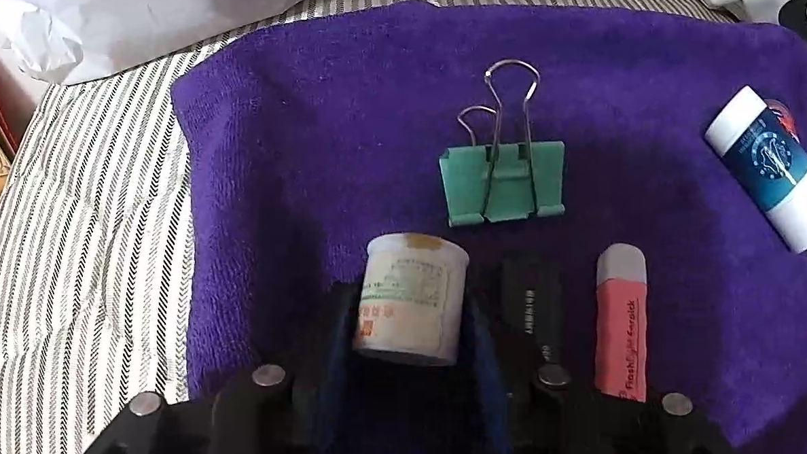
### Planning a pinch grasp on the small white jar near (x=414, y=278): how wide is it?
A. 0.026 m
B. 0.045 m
A

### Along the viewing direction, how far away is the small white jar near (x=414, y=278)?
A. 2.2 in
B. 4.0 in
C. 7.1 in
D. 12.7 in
B

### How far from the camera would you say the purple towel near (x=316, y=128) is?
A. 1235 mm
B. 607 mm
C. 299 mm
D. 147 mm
D

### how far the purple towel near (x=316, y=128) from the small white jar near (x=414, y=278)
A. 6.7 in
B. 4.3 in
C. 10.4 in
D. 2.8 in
D

